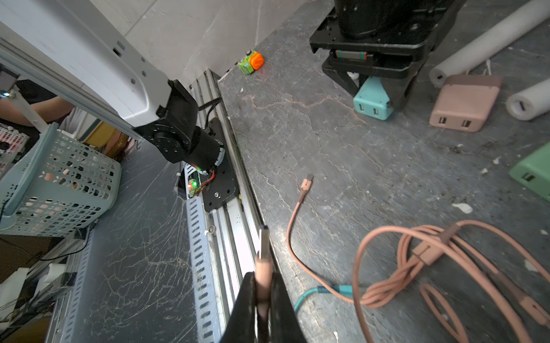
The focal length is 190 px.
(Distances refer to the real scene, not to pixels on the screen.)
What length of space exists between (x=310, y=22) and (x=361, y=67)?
316 millimetres

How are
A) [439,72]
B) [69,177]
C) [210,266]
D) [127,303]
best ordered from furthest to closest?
[69,177]
[127,303]
[210,266]
[439,72]

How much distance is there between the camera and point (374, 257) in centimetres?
19.4

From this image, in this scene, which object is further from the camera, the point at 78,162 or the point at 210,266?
the point at 78,162

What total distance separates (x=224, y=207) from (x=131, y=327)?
0.788 feet

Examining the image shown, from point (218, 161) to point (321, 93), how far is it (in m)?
0.205

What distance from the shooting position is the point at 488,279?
14.9 cm

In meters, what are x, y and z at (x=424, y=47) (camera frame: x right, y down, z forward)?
(0.110, -0.080, 0.132)

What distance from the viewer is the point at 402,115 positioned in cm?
23.5

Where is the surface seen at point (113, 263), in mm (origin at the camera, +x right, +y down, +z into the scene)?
(-328, 185, 416)

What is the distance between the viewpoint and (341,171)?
0.246 meters

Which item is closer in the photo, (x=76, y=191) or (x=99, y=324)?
(x=99, y=324)

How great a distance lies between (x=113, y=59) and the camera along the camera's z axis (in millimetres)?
202

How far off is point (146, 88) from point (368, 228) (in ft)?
0.975

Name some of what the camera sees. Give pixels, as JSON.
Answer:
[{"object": "pink cable plug", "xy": [263, 261]}]

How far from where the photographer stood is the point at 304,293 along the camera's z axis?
210mm

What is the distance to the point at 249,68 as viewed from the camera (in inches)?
16.61

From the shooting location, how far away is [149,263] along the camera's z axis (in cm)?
35.7
